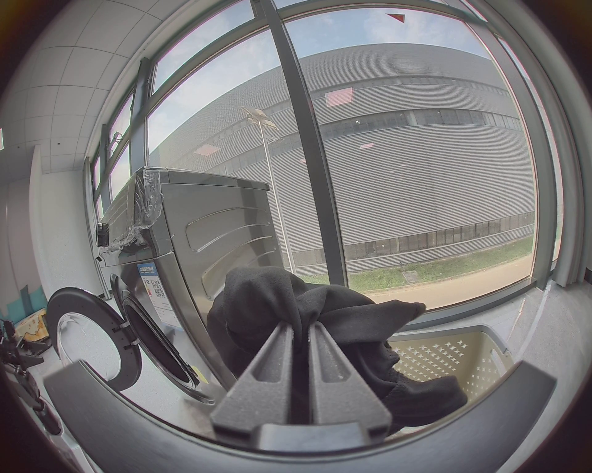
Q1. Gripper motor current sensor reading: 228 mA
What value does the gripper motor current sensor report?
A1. The gripper motor current sensor reports 228 mA.

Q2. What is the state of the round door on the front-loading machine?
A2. The round door is open.

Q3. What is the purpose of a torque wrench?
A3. A torque wrench is used to tighten fasteners to a specified torque.

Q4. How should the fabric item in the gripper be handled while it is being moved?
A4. It should be held firmly and moved slowly, with its loose ends kept clear of nearby edges so that they do not snag.

Q5. What distance is the garment at (264,301) from the camera at? Spell it out.
A5. eight centimetres

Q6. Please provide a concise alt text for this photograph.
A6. A robotic gripper holds a dark garment near a front-loading washing machine and a laundry basket beside large windows.

